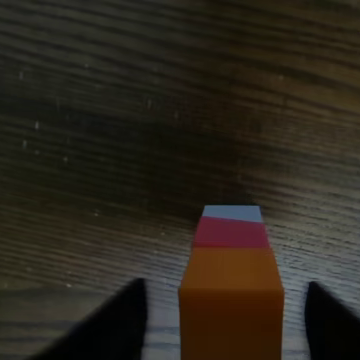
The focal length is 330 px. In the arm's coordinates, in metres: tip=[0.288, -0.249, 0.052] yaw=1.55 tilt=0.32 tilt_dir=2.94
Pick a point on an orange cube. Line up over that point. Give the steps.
Orange cube: at (231, 301)
Spot straight below the gripper: (222, 300)
Gap right in the image: about 0.003 m
Gap up in the image: about 0.008 m
Image right, in the arm's axes = (cos(yaw), sin(yaw)) = (cos(1.55), sin(1.55)) = (0.021, 1.000)
Image up, in the arm's axes = (-sin(yaw), cos(yaw)) = (-1.000, 0.021)
Move = gap right * image right + gap up * image up = 0.003 * (0.021, 1.000) + 0.008 * (-1.000, 0.021) = (-0.008, 0.003) m
Target = tip + move = (0.288, -0.249) + (-0.008, 0.003) = (0.280, -0.246) m
Distance to move = sqrt((-0.008)^2 + 0.003^2) = 0.009 m
Lined up before the move (within 0.02 m)? 0.009 < 0.02, so yes
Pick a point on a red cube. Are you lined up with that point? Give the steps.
Red cube: at (231, 235)
Spot straight below the gripper: (222, 300)
Gap right in the image: about 0.003 m
Gap up in the image: about 0.013 m
Image right, in the arm's axes = (cos(yaw), sin(yaw)) = (cos(1.55), sin(1.55)) = (0.021, 1.000)
Image up, in the arm's axes = (-sin(yaw), cos(yaw)) = (-1.000, 0.021)
Move = gap right * image right + gap up * image up = 0.003 * (0.021, 1.000) + 0.013 * (-1.000, 0.021) = (-0.013, 0.003) m
Target = tip + move = (0.288, -0.249) + (-0.013, 0.003) = (0.275, -0.246) m
Distance to move = sqrt((-0.013)^2 + 0.003^2) = 0.013 m
Lined up (within 0.02 m)? 0.013 < 0.02, so yes
